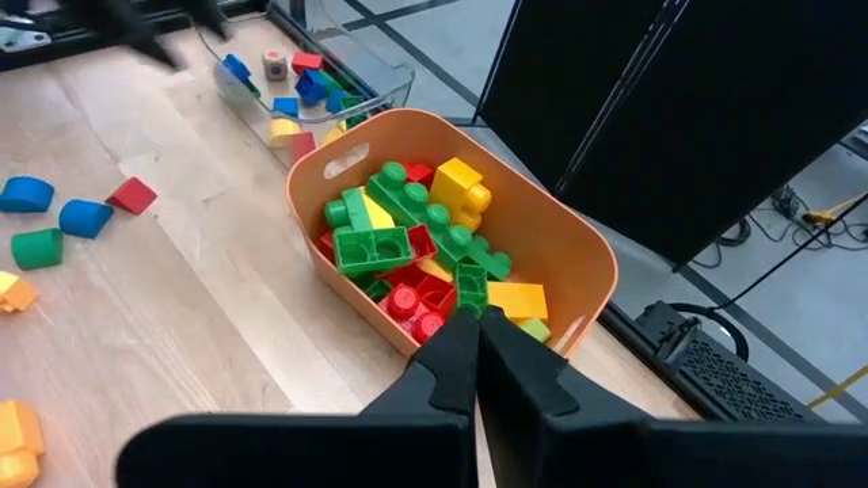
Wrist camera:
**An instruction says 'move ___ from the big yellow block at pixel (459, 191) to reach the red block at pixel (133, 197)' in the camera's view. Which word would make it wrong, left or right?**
Right.

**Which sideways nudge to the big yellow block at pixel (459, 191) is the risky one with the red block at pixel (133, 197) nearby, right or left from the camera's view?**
Left.

